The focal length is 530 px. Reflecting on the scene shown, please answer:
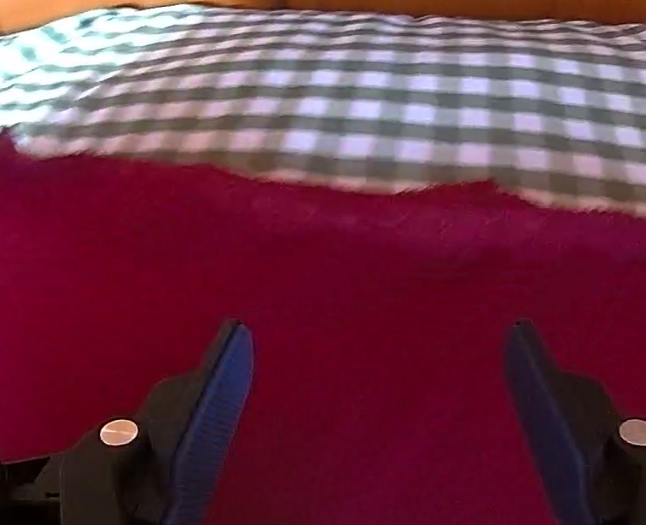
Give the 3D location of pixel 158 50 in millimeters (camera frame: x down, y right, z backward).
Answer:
(-160, -132, -377)

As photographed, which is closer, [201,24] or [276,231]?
[276,231]

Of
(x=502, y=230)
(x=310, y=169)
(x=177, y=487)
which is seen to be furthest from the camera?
(x=310, y=169)

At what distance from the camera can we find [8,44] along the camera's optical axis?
407 mm

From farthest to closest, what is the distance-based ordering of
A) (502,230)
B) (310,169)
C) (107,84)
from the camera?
(107,84)
(310,169)
(502,230)

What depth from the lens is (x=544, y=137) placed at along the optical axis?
25.5cm

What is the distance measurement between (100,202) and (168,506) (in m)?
0.201

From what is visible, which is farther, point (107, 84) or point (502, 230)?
point (107, 84)

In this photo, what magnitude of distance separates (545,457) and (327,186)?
0.546 feet

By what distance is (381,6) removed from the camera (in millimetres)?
397

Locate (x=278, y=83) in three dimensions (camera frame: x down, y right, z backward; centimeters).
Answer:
(-10.8, -2.8, -30.9)

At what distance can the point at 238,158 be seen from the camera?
271 mm

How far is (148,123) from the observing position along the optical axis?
0.996ft

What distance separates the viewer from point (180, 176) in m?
0.241

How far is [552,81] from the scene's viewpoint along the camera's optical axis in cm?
27.9

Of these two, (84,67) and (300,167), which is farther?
(84,67)

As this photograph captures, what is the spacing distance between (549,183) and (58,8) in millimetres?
502

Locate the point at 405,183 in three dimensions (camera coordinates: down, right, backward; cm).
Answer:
(-3.7, 3.9, -24.6)

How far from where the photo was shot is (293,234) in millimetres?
216

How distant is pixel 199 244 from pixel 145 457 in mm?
151

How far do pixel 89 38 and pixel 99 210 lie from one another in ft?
0.863

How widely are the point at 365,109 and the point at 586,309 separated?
0.166 m

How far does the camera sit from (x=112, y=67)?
36.9cm
